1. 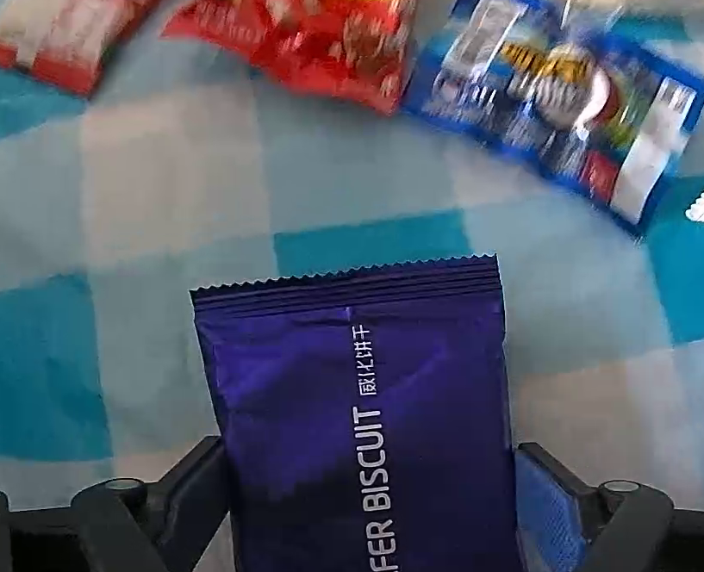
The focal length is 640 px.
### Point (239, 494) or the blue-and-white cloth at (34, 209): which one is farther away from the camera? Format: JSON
{"answer": "blue-and-white cloth at (34, 209)"}

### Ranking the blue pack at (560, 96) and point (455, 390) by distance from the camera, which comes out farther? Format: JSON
{"answer": "blue pack at (560, 96)"}

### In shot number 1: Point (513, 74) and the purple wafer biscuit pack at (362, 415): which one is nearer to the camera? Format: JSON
{"answer": "purple wafer biscuit pack at (362, 415)"}

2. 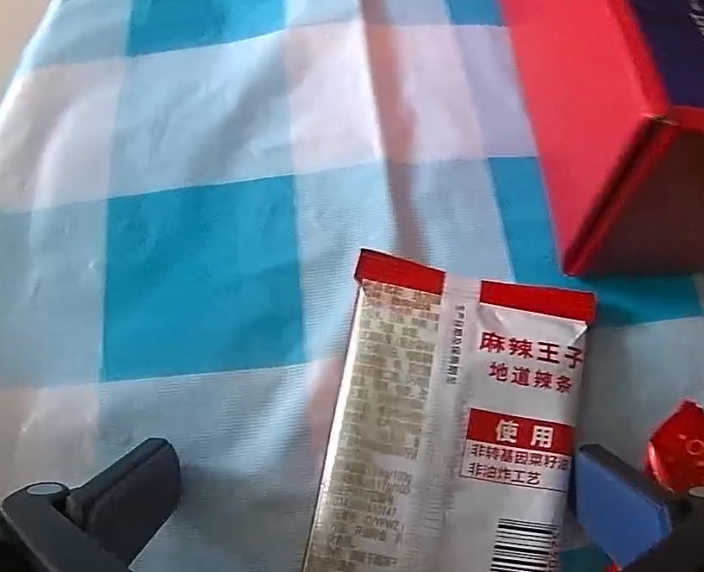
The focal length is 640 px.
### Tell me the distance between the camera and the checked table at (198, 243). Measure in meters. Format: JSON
{"answer_m": 0.173}

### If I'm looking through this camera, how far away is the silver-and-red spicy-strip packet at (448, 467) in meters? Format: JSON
{"answer_m": 0.140}

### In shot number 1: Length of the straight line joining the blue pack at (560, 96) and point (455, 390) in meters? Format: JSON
{"answer_m": 0.099}

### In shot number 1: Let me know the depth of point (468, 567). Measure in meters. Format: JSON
{"answer_m": 0.132}

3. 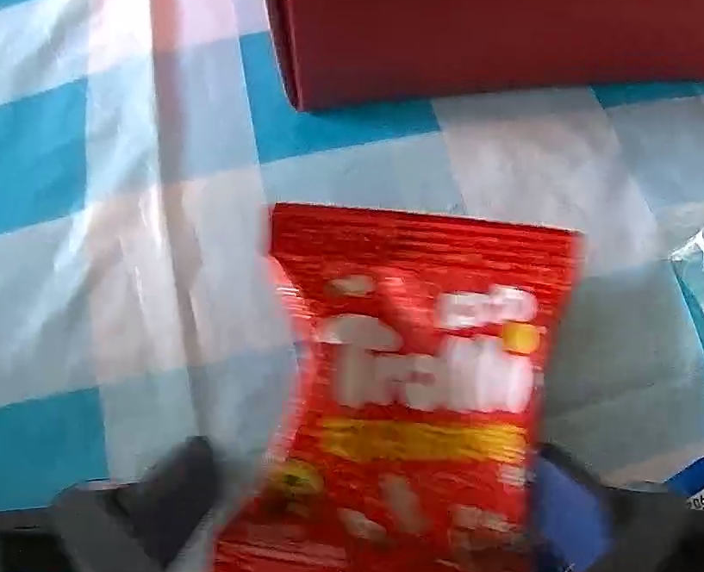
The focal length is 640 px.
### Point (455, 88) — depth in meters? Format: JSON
{"answer_m": 0.192}

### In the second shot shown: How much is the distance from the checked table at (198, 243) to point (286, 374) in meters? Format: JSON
{"answer_m": 0.045}

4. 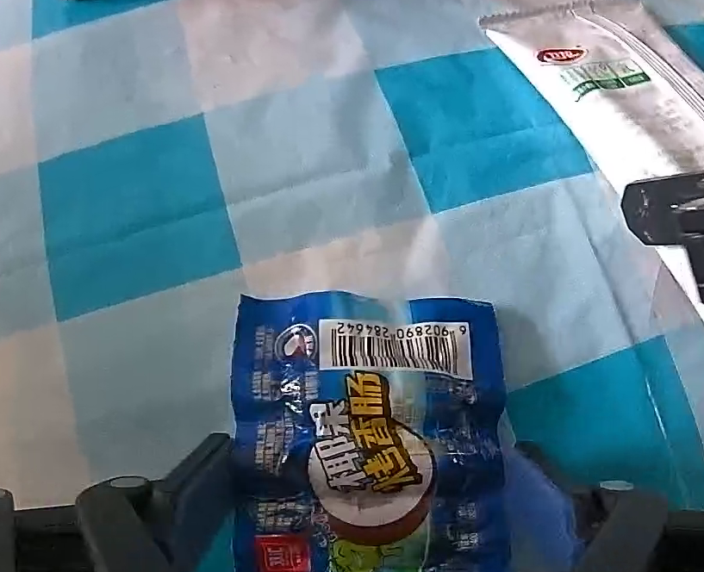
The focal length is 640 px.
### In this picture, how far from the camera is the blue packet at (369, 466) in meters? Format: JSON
{"answer_m": 0.140}

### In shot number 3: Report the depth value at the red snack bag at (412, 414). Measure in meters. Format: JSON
{"answer_m": 0.139}

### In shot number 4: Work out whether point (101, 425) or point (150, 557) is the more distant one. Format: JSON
{"answer": "point (101, 425)"}

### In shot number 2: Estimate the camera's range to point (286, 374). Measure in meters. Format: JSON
{"answer_m": 0.159}

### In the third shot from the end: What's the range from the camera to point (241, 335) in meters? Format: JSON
{"answer_m": 0.163}

